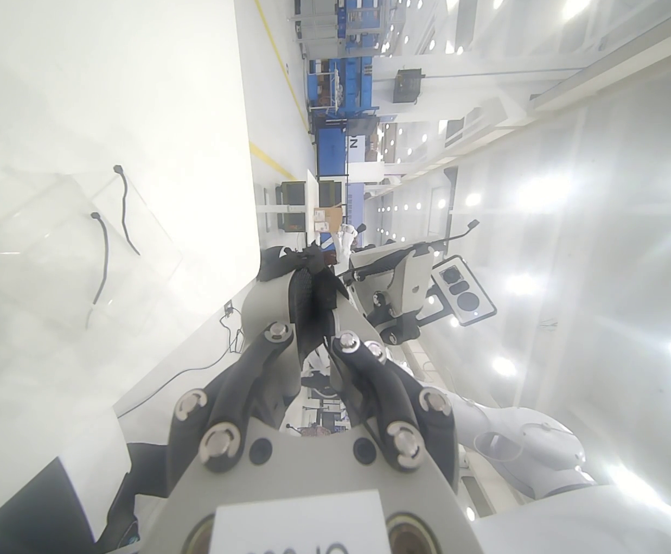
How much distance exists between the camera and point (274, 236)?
2913 millimetres

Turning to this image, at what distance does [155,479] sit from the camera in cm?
64.8

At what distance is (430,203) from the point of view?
21.000 ft

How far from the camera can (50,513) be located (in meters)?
0.376

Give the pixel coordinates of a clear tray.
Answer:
(50, 232)

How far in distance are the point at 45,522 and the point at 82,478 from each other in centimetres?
7.8

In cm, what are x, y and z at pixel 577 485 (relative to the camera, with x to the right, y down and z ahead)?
(35.8, 31.1, 38.4)

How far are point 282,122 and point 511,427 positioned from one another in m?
3.708

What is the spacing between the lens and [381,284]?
0.191m

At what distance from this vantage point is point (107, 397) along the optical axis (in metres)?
0.197

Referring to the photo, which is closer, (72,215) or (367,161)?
(72,215)

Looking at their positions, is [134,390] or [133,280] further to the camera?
[134,390]

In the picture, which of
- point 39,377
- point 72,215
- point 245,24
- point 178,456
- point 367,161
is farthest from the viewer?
point 367,161

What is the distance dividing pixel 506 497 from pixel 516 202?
15.404 feet

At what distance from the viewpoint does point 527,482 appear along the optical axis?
42.5 centimetres

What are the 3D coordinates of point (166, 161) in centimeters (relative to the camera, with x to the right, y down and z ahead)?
(-20.0, -13.5, 27.2)

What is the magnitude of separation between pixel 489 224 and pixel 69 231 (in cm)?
583.2

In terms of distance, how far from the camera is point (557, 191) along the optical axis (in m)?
4.069
